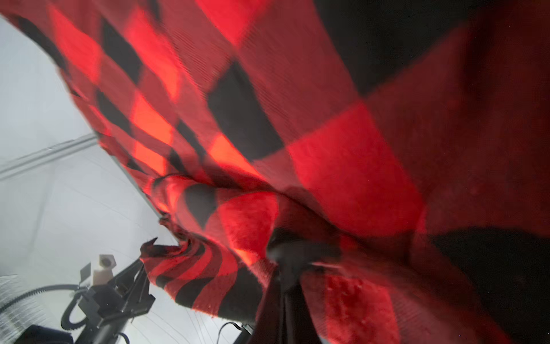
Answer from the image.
<question>I want to know how far the cloth at pixel (327, 149) is from the camera.
A) 7.0 centimetres
B) 3.3 centimetres</question>
<answer>A</answer>
<question>Checking: how far is the surface at (104, 250) from my camera right now?
A) 63.6 centimetres
B) 107.1 centimetres
C) 22.4 centimetres
D) 37.7 centimetres</question>
<answer>A</answer>
<question>Which is farther from the spot the photo was taken from, the surface at (181, 146) or the surface at (251, 140)?
A) the surface at (251, 140)
B) the surface at (181, 146)</question>
<answer>B</answer>
<question>From the camera, how far is the surface at (269, 148)?
A) 12.4 centimetres
B) 8.7 centimetres
C) 17.6 centimetres
D) 6.2 centimetres</question>
<answer>B</answer>
<question>How far is it from the cloth at pixel (327, 149) over to the surface at (84, 146)?
A) 94.1 centimetres
B) 201.0 centimetres</question>
<answer>A</answer>
<question>The surface at (302, 84): less than 10 centimetres from camera?
A) No
B) Yes</question>
<answer>B</answer>
<question>quick q: the surface at (204, 21) farther from cam than the surface at (84, 146)?
A) Yes
B) No</question>
<answer>B</answer>
